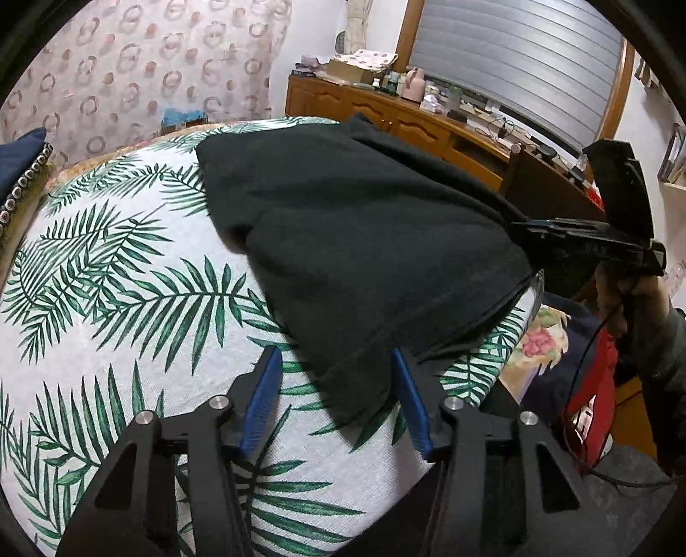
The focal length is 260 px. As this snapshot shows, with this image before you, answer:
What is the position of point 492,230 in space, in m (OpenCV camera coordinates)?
(0.141, -0.052, 0.206)

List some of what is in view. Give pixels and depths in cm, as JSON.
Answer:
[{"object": "palm-leaf cloth", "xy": [129, 300], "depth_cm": 13.2}, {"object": "dark garment", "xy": [365, 240], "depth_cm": 16.3}]

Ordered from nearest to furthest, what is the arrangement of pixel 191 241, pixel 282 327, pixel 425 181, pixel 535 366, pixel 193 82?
pixel 282 327 → pixel 191 241 → pixel 425 181 → pixel 535 366 → pixel 193 82

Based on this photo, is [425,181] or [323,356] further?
[425,181]

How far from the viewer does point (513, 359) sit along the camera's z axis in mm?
459

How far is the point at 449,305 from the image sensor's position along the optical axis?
14.6 cm

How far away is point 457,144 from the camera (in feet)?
3.434

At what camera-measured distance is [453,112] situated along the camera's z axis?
1.167 metres

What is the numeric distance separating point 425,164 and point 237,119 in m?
2.014

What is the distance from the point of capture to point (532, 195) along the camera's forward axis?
0.573 m

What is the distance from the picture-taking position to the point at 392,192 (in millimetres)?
195

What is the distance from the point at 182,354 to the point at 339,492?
0.105 meters

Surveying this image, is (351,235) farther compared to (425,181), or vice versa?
(425,181)

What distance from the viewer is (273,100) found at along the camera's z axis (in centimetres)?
171.6

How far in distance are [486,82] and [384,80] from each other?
69.2 centimetres

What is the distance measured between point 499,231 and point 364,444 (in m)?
0.217

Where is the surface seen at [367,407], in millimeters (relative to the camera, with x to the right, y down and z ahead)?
(15, 57, 118)

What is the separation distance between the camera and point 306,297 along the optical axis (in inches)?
5.62
